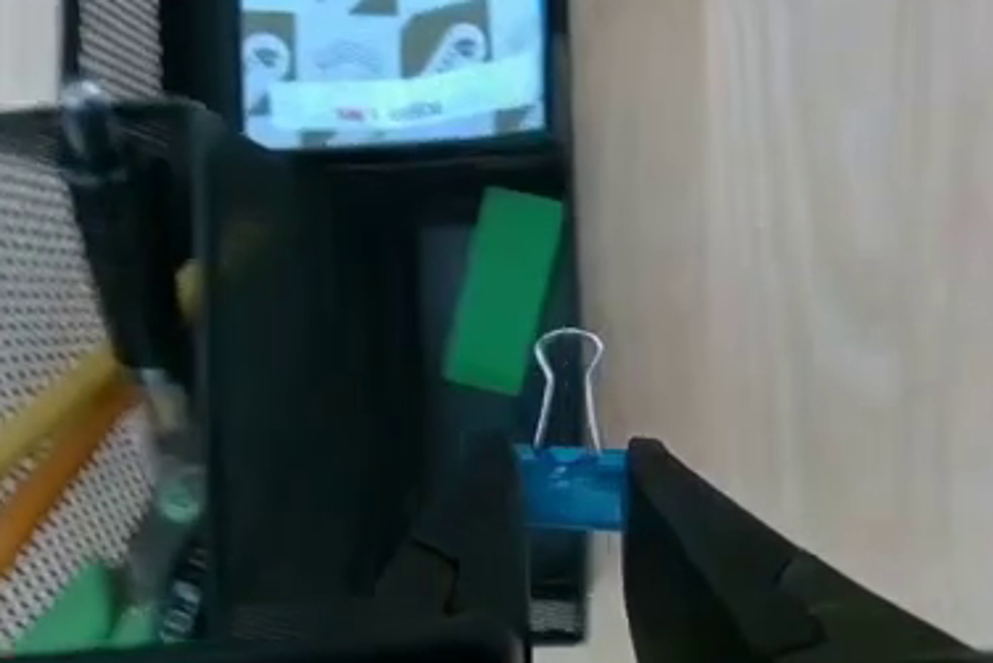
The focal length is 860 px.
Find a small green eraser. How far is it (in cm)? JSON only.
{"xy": [516, 233], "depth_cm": 20.3}
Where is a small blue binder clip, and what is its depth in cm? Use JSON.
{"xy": [574, 474], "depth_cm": 10.0}
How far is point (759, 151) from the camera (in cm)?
20.7
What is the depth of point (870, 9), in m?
0.204
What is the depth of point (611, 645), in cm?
20.8
